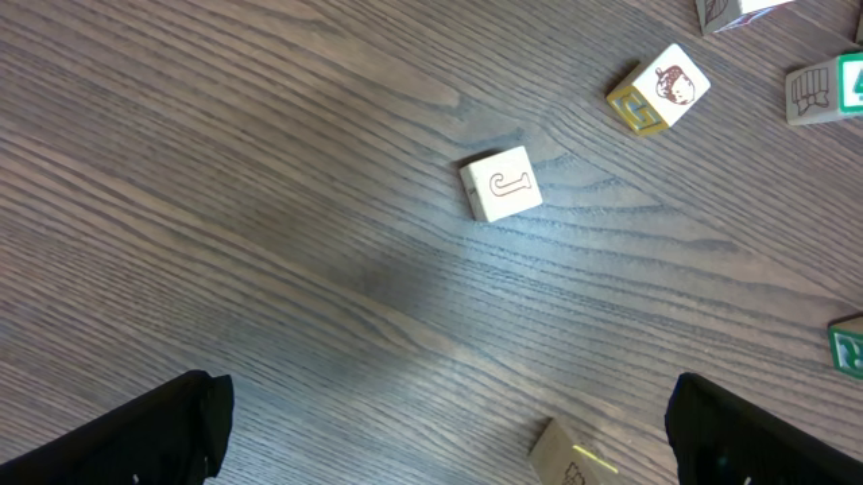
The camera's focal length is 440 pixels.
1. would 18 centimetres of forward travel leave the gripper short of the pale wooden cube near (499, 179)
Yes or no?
no
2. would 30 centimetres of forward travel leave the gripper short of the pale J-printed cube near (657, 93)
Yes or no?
no
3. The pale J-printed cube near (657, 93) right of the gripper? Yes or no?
yes
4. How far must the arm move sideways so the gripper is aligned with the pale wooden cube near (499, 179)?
0.033 metres to the right
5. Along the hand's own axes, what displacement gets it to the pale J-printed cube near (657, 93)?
0.112 metres to the right / 0.044 metres up / 0.158 metres forward
